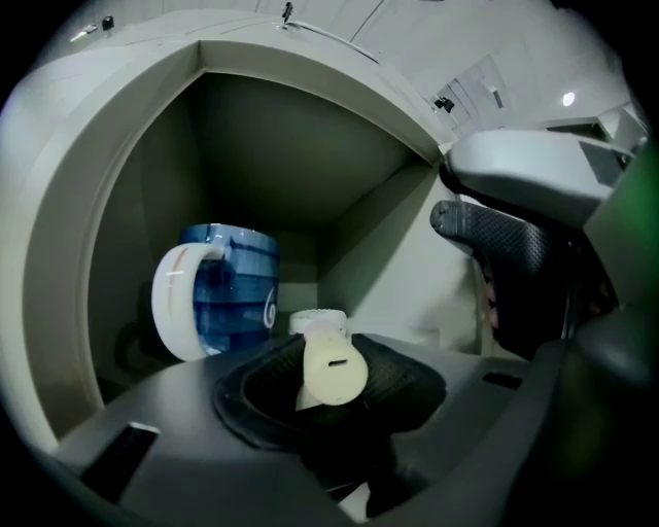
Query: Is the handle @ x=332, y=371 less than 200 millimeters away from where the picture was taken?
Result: Yes.
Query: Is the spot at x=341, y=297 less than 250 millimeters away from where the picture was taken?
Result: No.
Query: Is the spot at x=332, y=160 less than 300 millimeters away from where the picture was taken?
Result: Yes.
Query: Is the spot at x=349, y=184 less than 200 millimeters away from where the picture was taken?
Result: No.
